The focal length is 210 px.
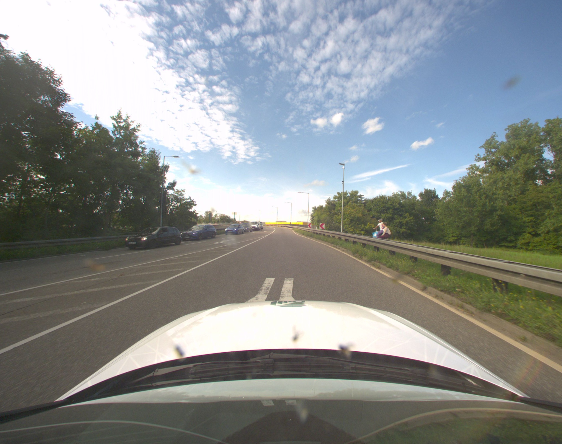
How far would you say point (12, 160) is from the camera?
376 inches

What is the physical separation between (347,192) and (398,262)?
145 ft

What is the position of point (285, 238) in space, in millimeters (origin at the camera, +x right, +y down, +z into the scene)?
(23, 1671, 20203)

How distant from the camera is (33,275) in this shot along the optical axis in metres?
6.42

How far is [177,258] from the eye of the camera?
9.32 metres

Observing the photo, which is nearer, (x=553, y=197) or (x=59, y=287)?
(x=59, y=287)

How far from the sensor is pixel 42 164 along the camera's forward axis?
11.1 meters

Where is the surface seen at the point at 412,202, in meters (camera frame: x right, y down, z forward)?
(28.67, -4.08, 47.19)

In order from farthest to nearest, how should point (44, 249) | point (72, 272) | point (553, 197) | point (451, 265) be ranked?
1. point (553, 197)
2. point (44, 249)
3. point (72, 272)
4. point (451, 265)

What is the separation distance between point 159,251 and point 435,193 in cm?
6312

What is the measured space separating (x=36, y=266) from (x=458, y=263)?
1341 cm

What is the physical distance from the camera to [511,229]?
121 ft

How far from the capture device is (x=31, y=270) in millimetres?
7257

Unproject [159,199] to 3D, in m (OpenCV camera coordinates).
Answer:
(-15.48, -2.63, 25.89)

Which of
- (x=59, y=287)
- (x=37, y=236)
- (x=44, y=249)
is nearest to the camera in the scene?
(x=59, y=287)

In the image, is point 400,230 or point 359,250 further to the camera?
point 400,230

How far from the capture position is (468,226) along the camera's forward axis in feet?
126

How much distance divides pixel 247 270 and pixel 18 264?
974cm

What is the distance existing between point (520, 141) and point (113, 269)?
35.3ft

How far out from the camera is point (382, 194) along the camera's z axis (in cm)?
4410

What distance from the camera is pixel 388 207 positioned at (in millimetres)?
41228

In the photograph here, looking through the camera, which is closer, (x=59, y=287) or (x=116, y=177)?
(x=59, y=287)

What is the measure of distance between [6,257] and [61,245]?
8.06ft
